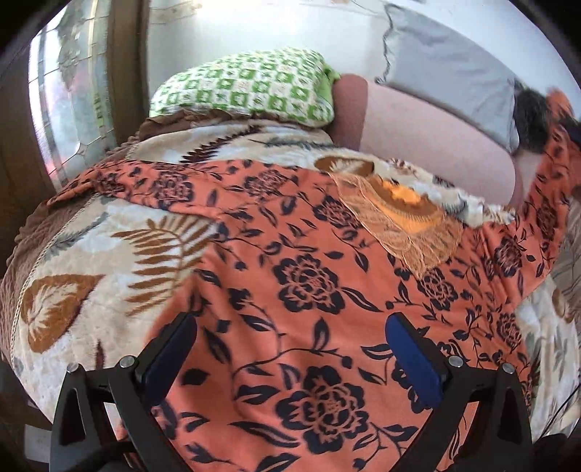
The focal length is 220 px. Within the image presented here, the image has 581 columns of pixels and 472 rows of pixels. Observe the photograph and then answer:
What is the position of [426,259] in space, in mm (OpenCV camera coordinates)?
(195, 14, 276)

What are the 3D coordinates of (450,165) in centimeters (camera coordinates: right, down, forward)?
(48.3, -25.4, 51.4)

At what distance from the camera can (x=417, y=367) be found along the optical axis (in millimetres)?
72

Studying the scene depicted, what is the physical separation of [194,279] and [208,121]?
0.413 m

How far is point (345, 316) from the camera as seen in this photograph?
199 mm

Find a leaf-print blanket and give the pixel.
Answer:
(90, 275)

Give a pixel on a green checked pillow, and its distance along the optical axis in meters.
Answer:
(251,84), 0.430 meters

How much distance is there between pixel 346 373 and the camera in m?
0.159

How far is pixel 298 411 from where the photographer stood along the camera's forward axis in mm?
132

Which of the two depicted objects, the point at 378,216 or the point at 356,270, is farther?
the point at 378,216

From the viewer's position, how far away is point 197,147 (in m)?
0.411

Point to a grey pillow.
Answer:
(450, 76)

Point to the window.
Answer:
(69, 97)

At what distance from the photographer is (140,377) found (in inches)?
2.22

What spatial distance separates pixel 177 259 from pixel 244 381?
5.67 inches

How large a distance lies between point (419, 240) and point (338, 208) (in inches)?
5.41

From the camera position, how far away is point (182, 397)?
0.393ft

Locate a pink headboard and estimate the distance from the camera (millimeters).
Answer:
(429, 134), 494 millimeters

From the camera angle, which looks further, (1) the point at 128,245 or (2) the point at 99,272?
(1) the point at 128,245

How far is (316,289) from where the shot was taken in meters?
0.218

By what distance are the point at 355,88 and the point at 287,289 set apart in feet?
2.045

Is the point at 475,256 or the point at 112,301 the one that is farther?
the point at 475,256
